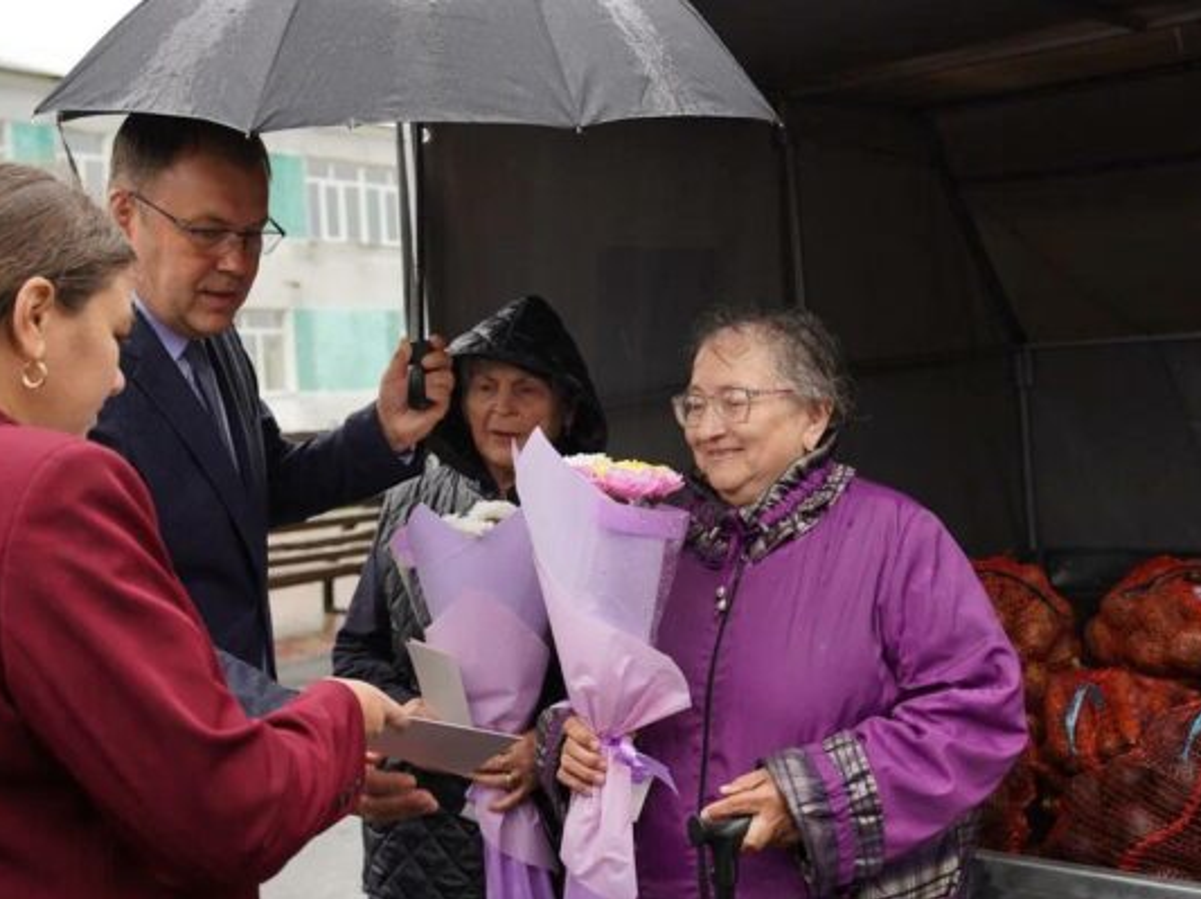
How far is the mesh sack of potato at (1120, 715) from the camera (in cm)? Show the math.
Edges: (1049, 762), (1189, 687)
Real size: about 38.7 cm
Size in the image = sqrt((1189 - 1049)^2 + (762 - 687)^2) = 159 px
Focal length: about 1380 px
Distance from the camera = focal length * real size / size in the image = 1380 * 38.7 / 159 = 335.9 cm
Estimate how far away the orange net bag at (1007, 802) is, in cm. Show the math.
Edges: (1032, 746), (1011, 853)
Real size: about 26.0 cm
Size in the image = sqrt((1032 - 1011)^2 + (853 - 746)^2) = 109 px
Distance from the camera = focal length * real size / size in the image = 1380 * 26.0 / 109 = 329.2 cm
